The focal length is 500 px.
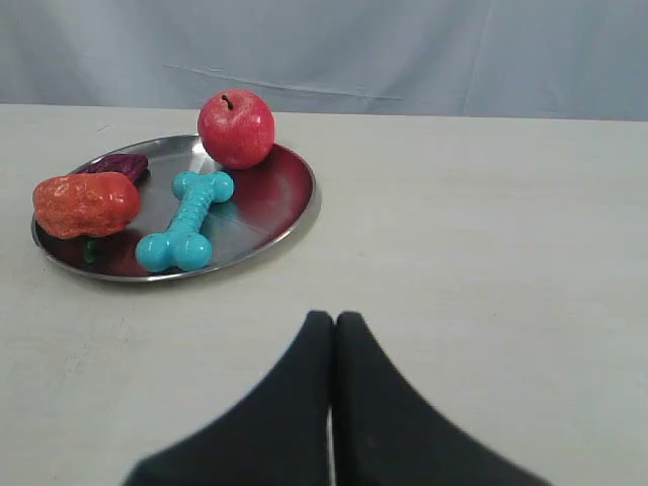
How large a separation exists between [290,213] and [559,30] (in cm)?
76.6

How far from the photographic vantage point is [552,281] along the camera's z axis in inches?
15.76

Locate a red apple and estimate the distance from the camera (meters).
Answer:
(235, 129), 0.513 meters

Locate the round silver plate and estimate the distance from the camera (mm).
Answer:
(281, 204), 495 mm

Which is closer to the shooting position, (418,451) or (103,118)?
(418,451)

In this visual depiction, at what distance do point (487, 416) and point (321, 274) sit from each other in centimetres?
16.6

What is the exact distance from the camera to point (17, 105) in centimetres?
75.1

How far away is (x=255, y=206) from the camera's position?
496 mm

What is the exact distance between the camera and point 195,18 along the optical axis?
1013 millimetres

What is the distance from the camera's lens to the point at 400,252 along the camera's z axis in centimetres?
43.5

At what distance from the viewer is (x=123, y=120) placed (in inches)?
27.22

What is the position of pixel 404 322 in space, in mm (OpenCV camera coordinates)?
(60, 73, 367)

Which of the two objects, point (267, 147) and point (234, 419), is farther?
point (267, 147)

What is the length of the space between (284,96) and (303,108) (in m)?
0.050

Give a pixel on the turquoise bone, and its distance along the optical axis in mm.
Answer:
(188, 223), 434 mm

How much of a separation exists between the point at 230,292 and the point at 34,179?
312 mm

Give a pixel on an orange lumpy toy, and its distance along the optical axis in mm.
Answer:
(86,204), 408 mm

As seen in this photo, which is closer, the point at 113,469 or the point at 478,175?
the point at 113,469

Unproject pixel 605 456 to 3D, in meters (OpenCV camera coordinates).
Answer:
(0.158, 0.130, 0.281)

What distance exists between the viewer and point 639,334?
1.157 ft

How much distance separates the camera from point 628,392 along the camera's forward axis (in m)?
0.314
